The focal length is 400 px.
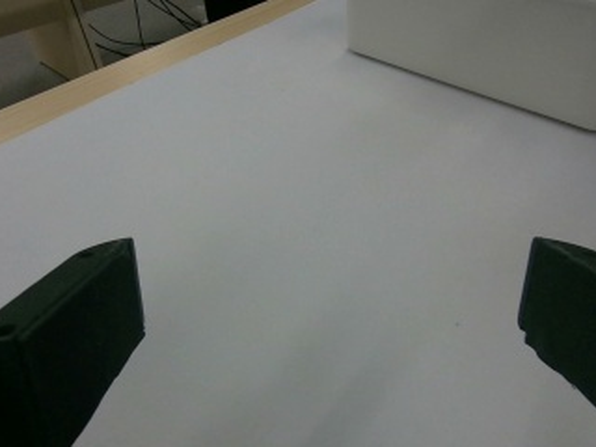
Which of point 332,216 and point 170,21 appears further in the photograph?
point 170,21

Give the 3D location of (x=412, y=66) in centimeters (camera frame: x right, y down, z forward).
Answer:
(11.2, -15.4, 39.2)

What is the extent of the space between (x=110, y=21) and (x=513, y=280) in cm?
214.5

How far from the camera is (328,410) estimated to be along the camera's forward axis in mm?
184

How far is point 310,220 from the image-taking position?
0.27 m

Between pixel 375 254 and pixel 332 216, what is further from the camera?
pixel 332 216

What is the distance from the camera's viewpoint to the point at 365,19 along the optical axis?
394mm

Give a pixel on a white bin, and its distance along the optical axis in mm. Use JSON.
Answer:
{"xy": [518, 56], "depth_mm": 326}

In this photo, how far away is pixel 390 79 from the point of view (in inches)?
15.79

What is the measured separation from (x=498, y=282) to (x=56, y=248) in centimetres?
26.7

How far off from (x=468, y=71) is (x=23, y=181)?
376 millimetres

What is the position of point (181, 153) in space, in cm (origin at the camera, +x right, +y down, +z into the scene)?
(-9.1, -5.5, 31.6)

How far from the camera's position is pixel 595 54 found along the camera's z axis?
0.29 meters

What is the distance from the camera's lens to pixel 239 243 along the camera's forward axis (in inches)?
9.96

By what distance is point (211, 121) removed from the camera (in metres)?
0.35

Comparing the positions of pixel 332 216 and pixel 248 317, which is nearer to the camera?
pixel 248 317

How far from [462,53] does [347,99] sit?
10.7cm

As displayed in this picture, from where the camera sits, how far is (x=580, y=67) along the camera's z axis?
1.001 ft
